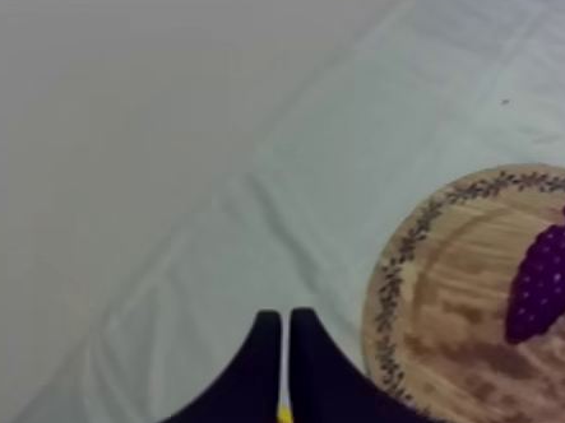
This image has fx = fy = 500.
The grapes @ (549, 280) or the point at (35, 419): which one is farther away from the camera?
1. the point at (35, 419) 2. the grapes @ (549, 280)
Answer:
1. the point at (35, 419)
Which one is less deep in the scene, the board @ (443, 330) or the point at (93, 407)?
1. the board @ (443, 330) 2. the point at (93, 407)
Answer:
1. the board @ (443, 330)
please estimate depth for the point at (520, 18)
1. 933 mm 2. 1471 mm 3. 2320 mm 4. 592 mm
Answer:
4. 592 mm
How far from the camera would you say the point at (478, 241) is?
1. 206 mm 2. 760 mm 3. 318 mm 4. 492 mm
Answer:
4. 492 mm
